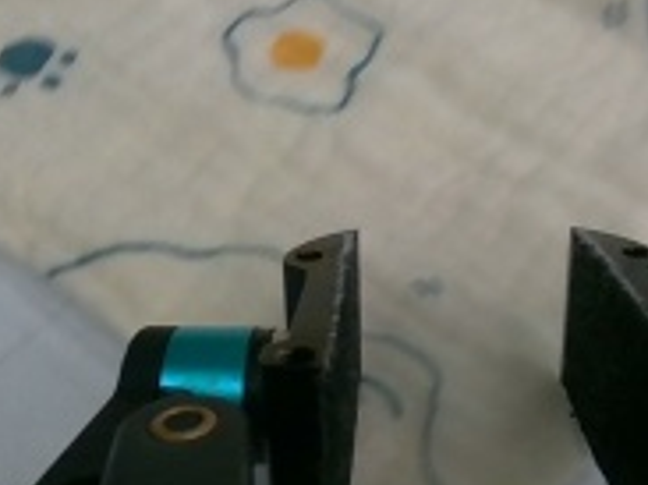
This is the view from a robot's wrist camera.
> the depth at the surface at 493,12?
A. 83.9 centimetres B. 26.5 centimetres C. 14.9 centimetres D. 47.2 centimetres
C
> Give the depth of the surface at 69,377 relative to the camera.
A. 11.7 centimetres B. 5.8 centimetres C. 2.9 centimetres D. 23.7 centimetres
A
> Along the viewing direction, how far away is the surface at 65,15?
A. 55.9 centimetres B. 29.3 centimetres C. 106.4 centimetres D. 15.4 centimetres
D
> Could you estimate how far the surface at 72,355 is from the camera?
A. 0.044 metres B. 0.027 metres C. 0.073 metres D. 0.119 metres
D
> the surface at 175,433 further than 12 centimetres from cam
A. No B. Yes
A
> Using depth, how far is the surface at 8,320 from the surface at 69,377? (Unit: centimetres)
1.4 centimetres
